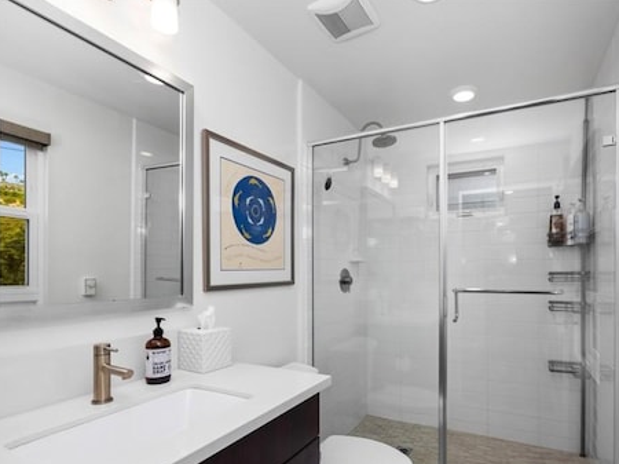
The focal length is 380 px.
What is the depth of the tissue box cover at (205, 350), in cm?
138.6
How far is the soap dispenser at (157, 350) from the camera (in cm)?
124.7
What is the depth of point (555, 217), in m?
2.189
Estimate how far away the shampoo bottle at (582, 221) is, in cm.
208.4
